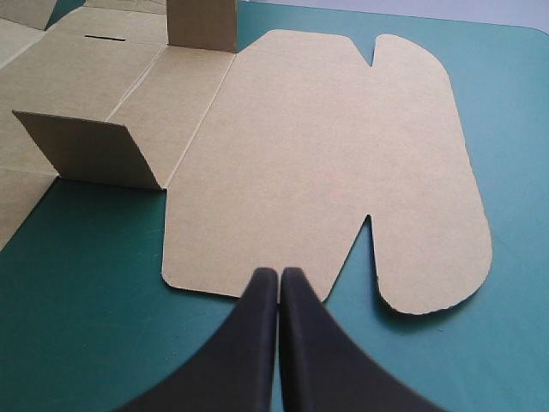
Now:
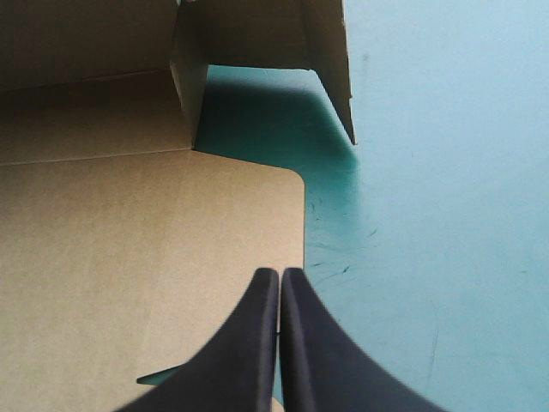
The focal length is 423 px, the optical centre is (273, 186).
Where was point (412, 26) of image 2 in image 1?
[372, 120]
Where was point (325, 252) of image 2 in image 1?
hidden
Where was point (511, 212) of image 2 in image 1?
[432, 279]
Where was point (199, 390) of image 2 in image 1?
on the gripper
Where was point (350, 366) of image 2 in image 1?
on the gripper
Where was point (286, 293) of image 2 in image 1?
on the gripper
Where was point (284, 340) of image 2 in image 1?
on the gripper
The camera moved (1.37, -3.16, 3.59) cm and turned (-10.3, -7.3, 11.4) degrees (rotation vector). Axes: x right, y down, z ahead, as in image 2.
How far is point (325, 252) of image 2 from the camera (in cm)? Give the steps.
In image 1: hidden, so can't triangulate
Estimated depth ≈ 27.6 cm
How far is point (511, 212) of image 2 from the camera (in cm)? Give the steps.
In image 1: (432, 279)
Lens distortion: small
With the camera's turn undone = (432, 279) rotated by (10.3, 7.3, -11.4) degrees = (502, 165)
Parallax in y = 165 - 212 = -47 px
Pixels from centre = 165 - 186 = -21 px
Depth = (focal length × move down - pixels from centre × move ahead) / parallax = (423 × (-3.16) - (-21) × 3.59) / (-47) = (-1336.68 - (-75.39)) / (-47) = -1261.29 / (-47) = 26.8 cm
